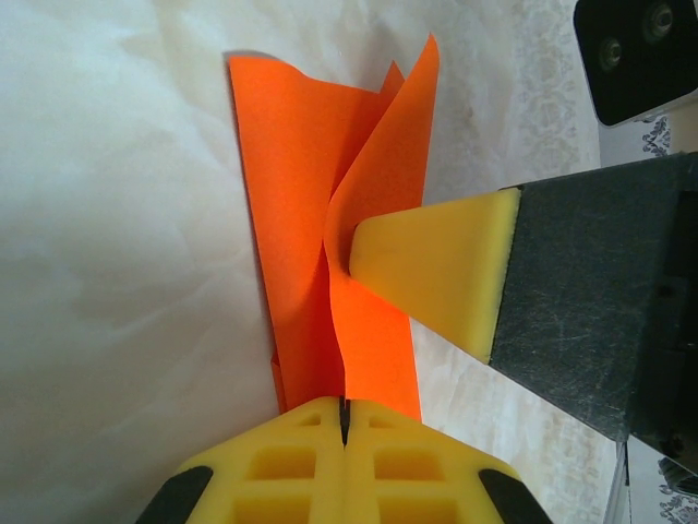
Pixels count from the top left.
Comparing the point at (449, 452) and the point at (514, 155), the more distant object is the point at (514, 155).
Comparing the point at (333, 477) and the point at (485, 290), the more distant object is the point at (485, 290).
Comparing the point at (401, 341) and the point at (169, 451), the more distant object is the point at (401, 341).
The point at (368, 28) has a depth from the camera of 4.9 inches.
The real-world distance between the point at (401, 341) and the point at (485, 290) is approximately 1.9 inches.
distance from the point at (368, 28) to the point at (333, 477) is roughly 4.6 inches
